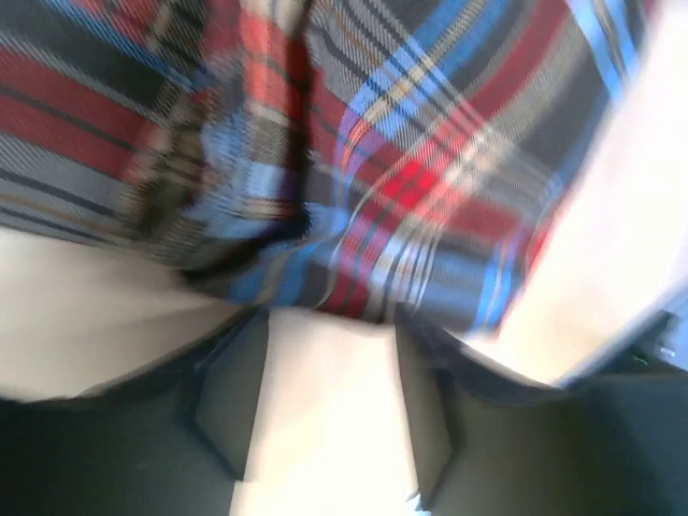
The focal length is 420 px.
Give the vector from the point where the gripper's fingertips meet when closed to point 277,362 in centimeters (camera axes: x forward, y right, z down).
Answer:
(1.6, -2.1, 2.3)

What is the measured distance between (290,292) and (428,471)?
7.1cm

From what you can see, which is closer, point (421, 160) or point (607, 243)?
point (421, 160)

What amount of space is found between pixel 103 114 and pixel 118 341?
0.066 metres

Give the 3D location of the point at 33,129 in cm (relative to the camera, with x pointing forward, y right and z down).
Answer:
(9.5, -7.1, -3.1)

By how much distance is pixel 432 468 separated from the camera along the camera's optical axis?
0.081 metres

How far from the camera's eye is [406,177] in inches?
5.85

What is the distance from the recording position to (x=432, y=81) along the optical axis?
0.137 meters

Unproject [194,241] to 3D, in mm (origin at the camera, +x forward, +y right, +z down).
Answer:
(116, -42, -6)

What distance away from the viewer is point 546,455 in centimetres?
4.2

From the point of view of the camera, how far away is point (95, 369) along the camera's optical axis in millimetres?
125

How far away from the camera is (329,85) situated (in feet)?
0.389

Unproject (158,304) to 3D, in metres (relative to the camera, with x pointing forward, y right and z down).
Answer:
(0.130, -0.059, 0.013)

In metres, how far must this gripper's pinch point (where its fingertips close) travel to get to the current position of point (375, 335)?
0.052

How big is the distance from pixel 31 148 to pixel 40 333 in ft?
0.165

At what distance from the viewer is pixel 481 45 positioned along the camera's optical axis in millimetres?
141

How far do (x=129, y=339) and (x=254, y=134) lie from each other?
7.4cm

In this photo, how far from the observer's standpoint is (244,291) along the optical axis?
0.422 feet

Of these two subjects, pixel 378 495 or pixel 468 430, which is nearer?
pixel 468 430

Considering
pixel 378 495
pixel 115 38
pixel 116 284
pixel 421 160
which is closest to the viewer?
pixel 115 38

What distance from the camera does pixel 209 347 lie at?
0.098m

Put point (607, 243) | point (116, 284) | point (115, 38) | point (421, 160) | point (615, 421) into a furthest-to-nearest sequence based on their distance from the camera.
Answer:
point (607, 243)
point (421, 160)
point (116, 284)
point (115, 38)
point (615, 421)

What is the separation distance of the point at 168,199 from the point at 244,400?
5.7 cm

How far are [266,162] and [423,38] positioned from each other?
0.063 meters

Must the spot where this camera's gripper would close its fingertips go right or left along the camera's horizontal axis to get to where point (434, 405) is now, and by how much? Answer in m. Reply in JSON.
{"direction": "right", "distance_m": 0.022}

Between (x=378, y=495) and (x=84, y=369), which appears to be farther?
(x=378, y=495)

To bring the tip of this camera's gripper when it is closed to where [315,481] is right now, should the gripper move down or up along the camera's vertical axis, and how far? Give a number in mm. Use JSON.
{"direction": "down", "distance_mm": 88}
